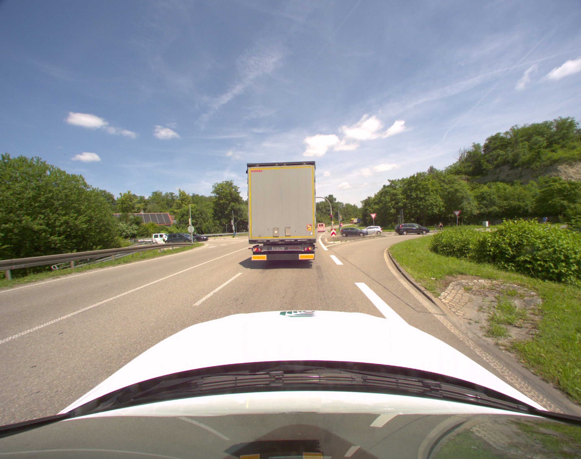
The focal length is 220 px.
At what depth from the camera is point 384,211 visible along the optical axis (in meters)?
53.7

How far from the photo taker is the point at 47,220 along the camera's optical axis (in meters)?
14.6

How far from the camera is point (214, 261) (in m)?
10.6

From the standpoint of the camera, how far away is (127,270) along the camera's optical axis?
29.1 ft

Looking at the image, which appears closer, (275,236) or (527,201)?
(275,236)

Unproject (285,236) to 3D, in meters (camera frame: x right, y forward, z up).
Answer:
(-0.33, 8.10, -0.30)

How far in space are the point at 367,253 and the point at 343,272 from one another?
5.46 m

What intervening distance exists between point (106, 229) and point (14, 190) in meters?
5.89

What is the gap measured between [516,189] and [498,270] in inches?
2794

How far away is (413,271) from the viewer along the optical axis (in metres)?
6.61

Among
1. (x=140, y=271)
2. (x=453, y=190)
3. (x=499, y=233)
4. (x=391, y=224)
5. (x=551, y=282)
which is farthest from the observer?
(x=391, y=224)

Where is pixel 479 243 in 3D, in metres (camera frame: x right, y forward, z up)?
(6.32, 7.42, -0.52)

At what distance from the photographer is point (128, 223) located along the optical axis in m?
49.8

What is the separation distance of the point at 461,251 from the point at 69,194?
24.7 meters

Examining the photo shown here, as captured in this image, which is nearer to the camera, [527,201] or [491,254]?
[491,254]

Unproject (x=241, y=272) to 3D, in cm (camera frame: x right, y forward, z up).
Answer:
(-187, 768, -155)

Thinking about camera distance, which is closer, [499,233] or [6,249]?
[499,233]

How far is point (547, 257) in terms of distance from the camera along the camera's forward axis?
5.60 metres

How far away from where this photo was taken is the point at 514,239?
6.19 meters

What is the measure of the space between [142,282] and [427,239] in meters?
20.0

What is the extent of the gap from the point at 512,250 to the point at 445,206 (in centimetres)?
5555

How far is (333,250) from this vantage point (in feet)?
48.0

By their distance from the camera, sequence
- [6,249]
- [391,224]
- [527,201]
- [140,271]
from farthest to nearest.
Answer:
1. [391,224]
2. [527,201]
3. [6,249]
4. [140,271]
